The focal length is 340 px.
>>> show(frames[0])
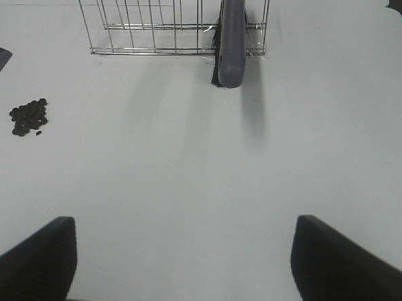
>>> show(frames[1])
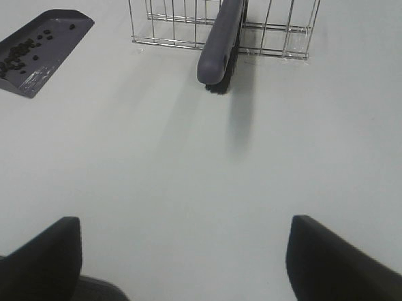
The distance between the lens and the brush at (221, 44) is 37.4cm.
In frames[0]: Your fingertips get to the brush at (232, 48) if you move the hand 5.6cm right, 4.6cm up and 27.5cm forward.
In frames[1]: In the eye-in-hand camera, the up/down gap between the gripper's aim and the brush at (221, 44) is 4.8cm up.
